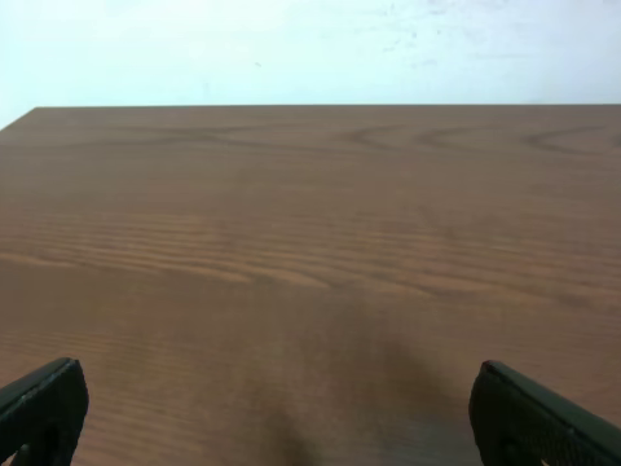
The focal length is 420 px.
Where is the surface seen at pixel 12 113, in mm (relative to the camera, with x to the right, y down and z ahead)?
(-526, -211, 693)

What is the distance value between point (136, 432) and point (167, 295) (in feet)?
0.357

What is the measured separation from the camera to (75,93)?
2.153ft

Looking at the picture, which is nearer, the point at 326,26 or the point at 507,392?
the point at 507,392

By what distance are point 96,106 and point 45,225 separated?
1.077 ft

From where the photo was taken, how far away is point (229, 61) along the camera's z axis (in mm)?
601

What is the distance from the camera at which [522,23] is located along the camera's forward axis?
1.766ft

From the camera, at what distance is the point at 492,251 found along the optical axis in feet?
1.158

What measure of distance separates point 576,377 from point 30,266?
16.62 inches

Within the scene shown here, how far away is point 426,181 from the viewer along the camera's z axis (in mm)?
436

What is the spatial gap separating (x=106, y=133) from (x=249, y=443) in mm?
485

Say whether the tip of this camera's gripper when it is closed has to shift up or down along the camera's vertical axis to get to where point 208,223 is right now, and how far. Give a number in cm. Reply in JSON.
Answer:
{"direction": "up", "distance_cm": 4.3}

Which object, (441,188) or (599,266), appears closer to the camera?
(599,266)

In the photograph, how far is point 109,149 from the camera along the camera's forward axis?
52.5cm

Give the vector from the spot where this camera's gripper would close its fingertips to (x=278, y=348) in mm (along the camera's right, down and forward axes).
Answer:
(-13, 44, 188)

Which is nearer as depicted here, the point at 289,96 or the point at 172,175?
the point at 172,175

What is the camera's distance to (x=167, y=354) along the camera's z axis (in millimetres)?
279

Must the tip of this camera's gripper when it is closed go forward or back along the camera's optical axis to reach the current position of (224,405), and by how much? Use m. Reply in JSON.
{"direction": "forward", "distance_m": 0.156}

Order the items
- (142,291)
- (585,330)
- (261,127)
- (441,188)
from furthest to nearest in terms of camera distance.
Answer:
(261,127)
(441,188)
(142,291)
(585,330)

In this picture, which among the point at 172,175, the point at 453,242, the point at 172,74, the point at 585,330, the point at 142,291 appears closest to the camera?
the point at 585,330

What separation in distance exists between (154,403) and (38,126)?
1.769 feet

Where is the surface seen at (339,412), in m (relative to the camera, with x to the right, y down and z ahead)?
(0.016, 0.105, 0.247)

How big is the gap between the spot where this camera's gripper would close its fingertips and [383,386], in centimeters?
18.4

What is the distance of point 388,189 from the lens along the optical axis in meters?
0.428

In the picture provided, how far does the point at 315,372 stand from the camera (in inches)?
10.55

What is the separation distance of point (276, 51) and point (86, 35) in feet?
0.954

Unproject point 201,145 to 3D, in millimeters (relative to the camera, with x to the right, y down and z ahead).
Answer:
(-139, -110, 520)
